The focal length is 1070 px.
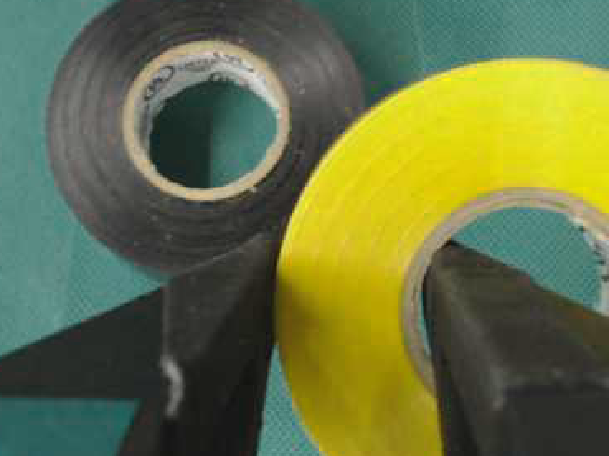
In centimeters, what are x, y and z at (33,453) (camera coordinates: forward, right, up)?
(8.1, -2.0, -1.7)

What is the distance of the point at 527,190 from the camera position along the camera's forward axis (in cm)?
13.2

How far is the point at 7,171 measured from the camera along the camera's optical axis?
0.833 ft

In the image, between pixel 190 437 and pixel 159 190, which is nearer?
pixel 190 437

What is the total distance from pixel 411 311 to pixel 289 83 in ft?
0.372

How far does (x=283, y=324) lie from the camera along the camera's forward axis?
0.133m

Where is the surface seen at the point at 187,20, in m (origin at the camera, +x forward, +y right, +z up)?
(0.241, -0.026, 0.046)

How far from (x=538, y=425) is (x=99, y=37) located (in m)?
0.179

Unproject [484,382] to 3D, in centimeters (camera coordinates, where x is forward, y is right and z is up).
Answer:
(9.9, 1.7, -1.4)

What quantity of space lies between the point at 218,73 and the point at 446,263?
0.130m

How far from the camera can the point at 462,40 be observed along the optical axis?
0.846 feet

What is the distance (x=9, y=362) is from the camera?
0.099 meters

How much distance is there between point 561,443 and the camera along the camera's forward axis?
0.265ft

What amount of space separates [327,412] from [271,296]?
0.017 meters

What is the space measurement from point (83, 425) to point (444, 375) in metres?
0.054

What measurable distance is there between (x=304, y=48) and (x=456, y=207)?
11.5cm

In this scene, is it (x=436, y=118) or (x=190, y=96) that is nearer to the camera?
(x=436, y=118)

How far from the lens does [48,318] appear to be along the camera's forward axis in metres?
0.246

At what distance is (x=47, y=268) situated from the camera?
0.248m

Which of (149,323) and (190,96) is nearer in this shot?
(149,323)

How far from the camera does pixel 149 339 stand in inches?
4.17

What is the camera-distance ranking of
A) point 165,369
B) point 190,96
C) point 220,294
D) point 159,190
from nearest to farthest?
point 165,369
point 220,294
point 159,190
point 190,96

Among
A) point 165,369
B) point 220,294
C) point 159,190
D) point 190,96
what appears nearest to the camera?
point 165,369
